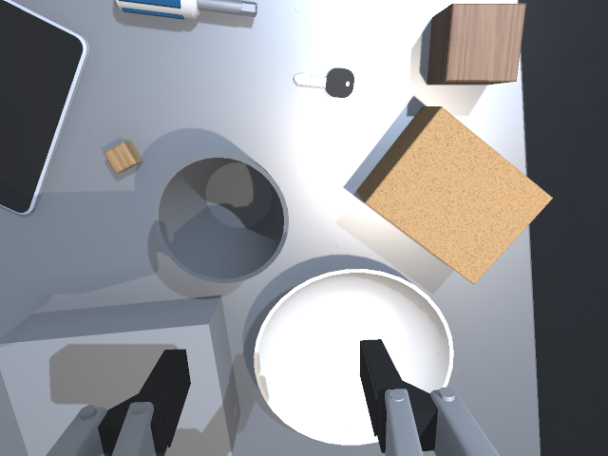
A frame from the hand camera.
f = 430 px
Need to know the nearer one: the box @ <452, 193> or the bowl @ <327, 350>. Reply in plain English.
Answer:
Checking the box @ <452, 193> against the bowl @ <327, 350>, the one with less depth is the box.
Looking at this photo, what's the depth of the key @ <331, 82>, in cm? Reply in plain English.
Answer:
The key @ <331, 82> has a depth from the camera of 32.9cm.
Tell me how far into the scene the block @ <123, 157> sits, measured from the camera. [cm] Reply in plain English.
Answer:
The block @ <123, 157> lies at roughly 32.8cm from the camera.
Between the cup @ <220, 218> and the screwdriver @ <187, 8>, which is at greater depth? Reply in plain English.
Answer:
Given the cup @ <220, 218> and the screwdriver @ <187, 8>, the farther one from the lens is the cup.
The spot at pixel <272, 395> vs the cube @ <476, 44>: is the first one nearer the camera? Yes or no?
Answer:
No
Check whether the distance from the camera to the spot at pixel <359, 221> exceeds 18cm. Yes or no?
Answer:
Yes
